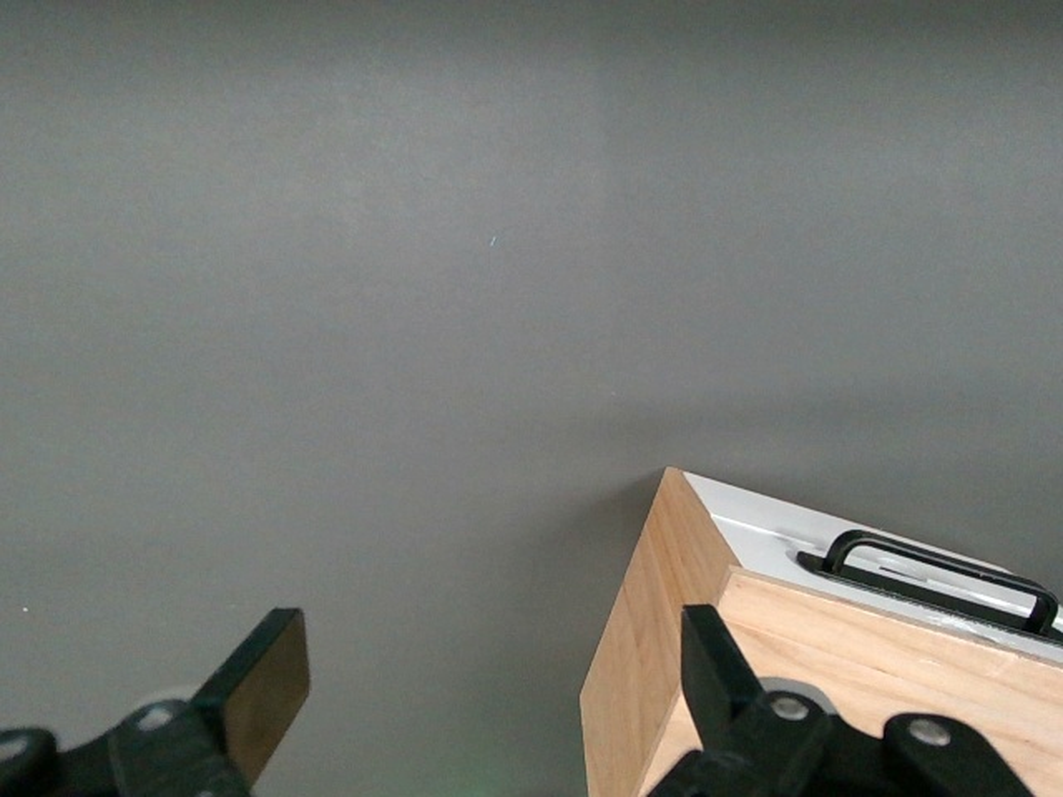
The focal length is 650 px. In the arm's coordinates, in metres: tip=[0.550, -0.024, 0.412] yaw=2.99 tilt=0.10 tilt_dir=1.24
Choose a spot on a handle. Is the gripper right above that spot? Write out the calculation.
Handle: at (934, 557)
Going straight down, the gripper lands at: (533, 386)
Gap right in the picture ~ 0.279 m
Gap up in the picture ~ -0.100 m
Picture right, in the arm's axes = (cos(yaw), sin(yaw)) = (cos(2.99), sin(2.99)) = (-0.989, 0.151)
Picture up, in the arm's axes = (-sin(yaw), cos(yaw)) = (-0.151, -0.989)
Move = gap right * picture right + gap up * picture up = 0.279 * (-0.989, 0.151) + (-0.100) * (-0.151, -0.989) = (-0.261, 0.141) m
Goal = tip + move = (0.550, -0.024) + (-0.261, 0.141) = (0.289, 0.117) m
Length of the move = sqrt((-0.261)**2 + 0.141**2) = 0.297 m
Lined up (within 0.02 m)? 0.297 >= 0.02, so no
